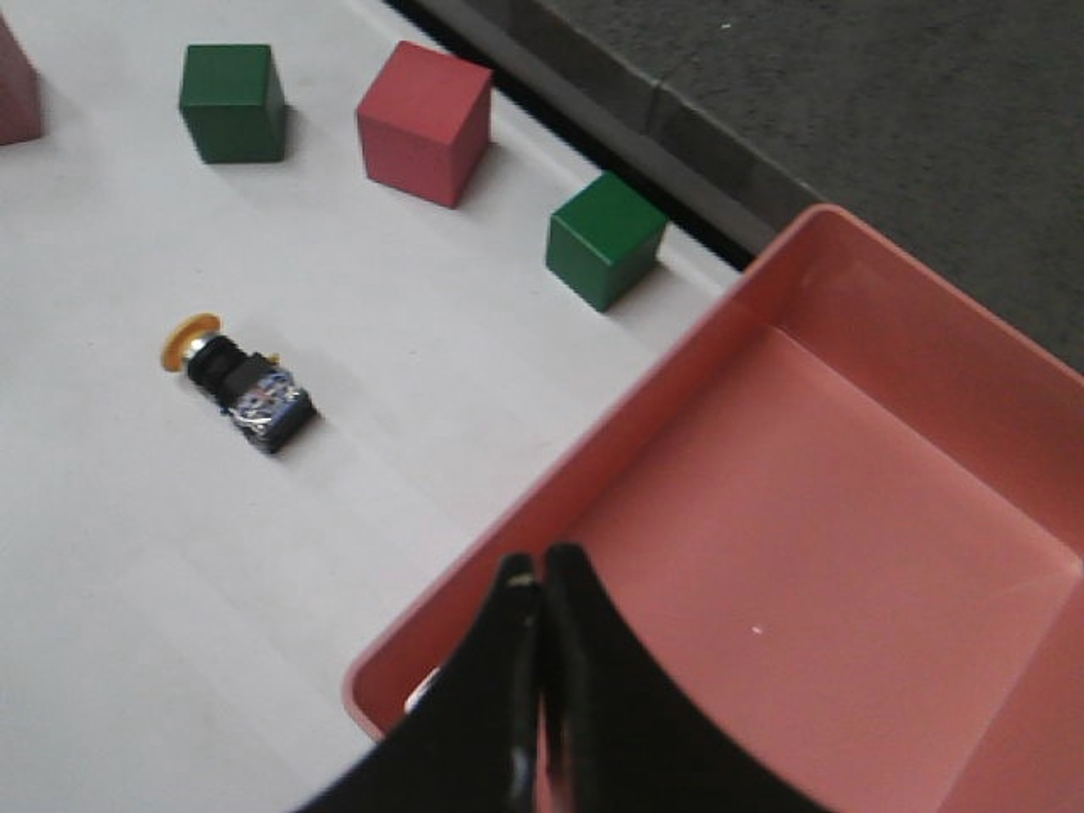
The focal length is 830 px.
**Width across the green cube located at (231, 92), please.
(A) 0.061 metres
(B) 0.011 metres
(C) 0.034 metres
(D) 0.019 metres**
A

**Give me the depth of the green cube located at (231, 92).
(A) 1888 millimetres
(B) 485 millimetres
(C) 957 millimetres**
B

